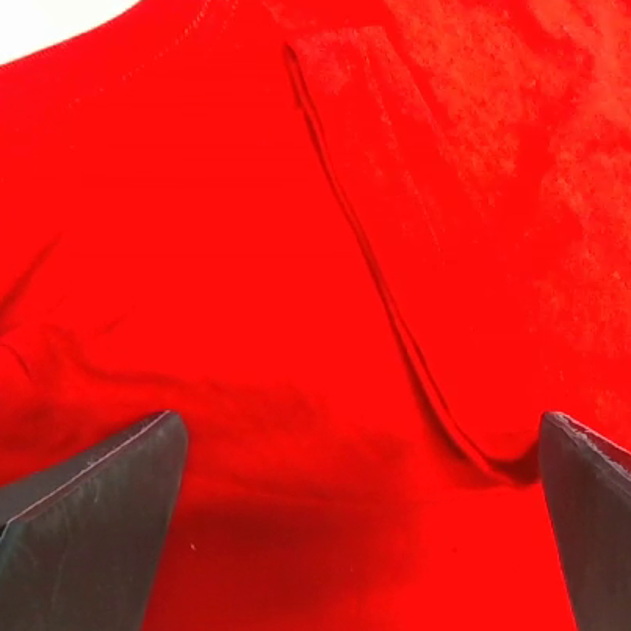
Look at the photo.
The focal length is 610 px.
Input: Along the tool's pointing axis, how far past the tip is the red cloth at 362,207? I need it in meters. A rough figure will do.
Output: Around 0.07 m
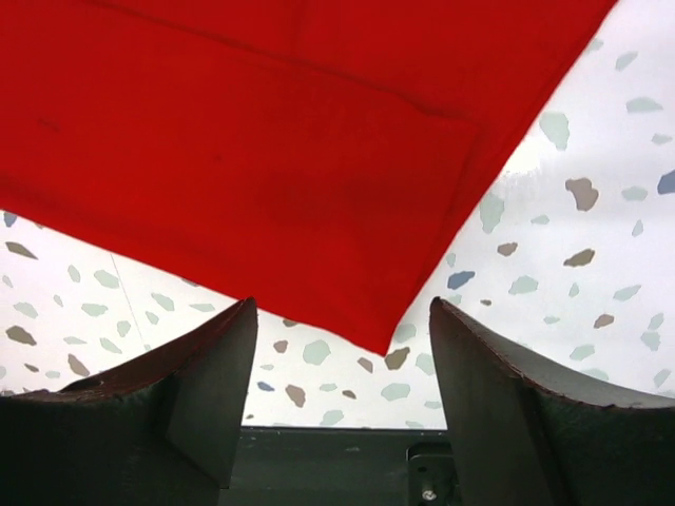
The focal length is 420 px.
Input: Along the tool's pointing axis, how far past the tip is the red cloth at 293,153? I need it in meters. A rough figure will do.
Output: Around 0.08 m
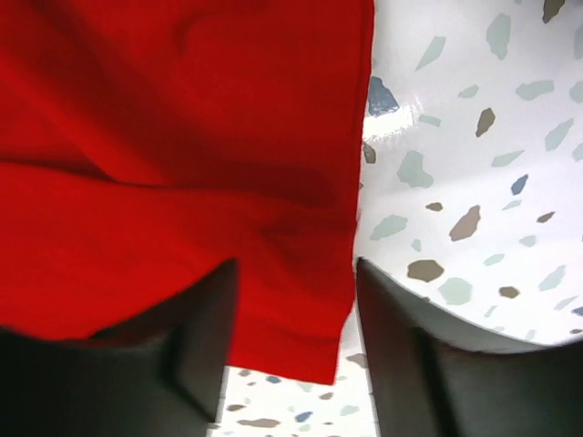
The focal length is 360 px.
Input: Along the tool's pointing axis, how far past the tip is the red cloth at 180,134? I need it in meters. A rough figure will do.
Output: Around 0.05 m
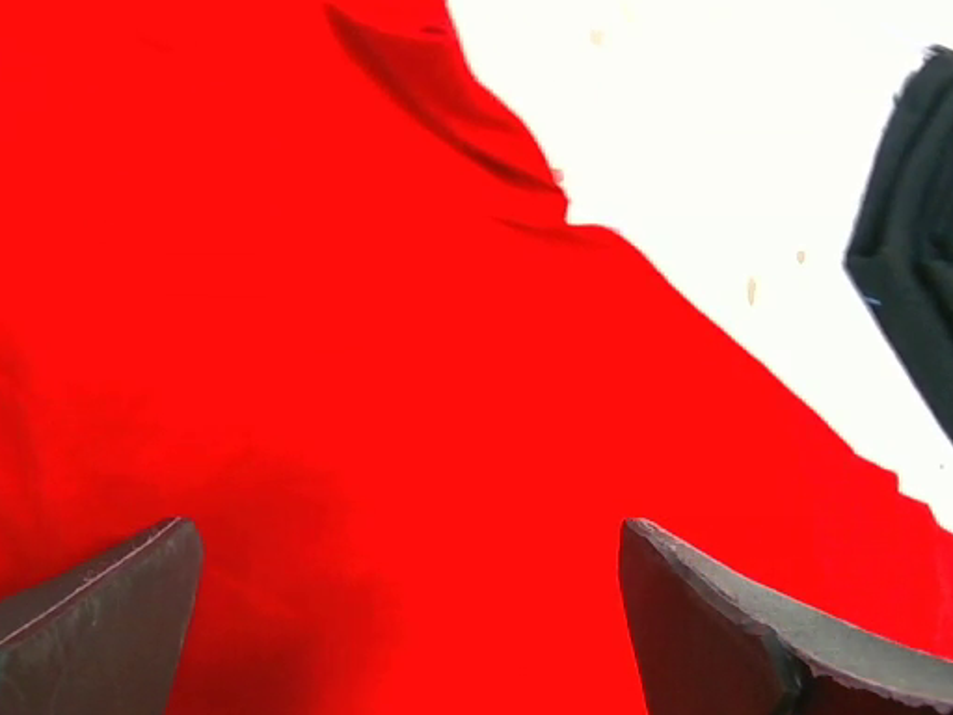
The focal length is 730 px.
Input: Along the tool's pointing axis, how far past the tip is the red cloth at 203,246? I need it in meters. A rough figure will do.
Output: Around 0.08 m
